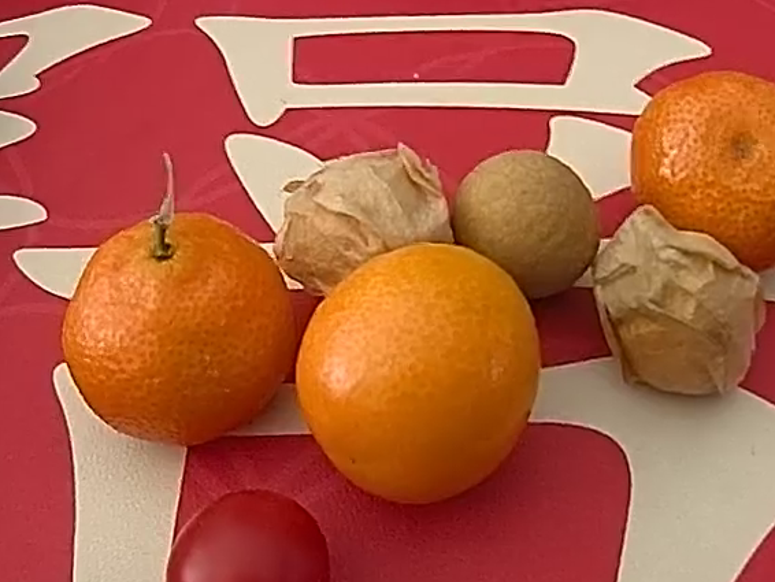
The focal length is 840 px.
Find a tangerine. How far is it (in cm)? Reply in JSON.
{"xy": [418, 363], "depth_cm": 10.7}
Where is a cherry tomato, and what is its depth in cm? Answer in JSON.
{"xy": [251, 562], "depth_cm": 10.3}
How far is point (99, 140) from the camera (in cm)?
17.8
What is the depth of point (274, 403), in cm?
13.7
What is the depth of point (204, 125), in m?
0.180
